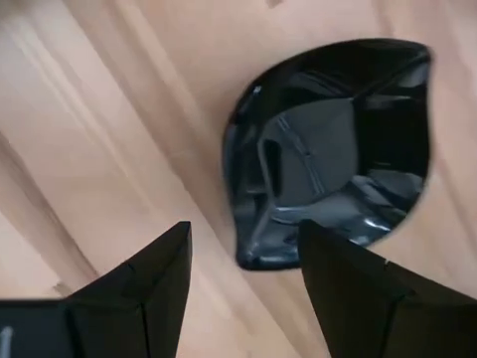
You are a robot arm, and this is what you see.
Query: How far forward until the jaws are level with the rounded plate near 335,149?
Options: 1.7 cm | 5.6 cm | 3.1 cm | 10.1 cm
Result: 1.7 cm
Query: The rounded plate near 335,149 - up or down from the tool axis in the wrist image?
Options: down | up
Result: up
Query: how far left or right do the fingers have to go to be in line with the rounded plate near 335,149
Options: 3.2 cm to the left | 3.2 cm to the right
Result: 3.2 cm to the right
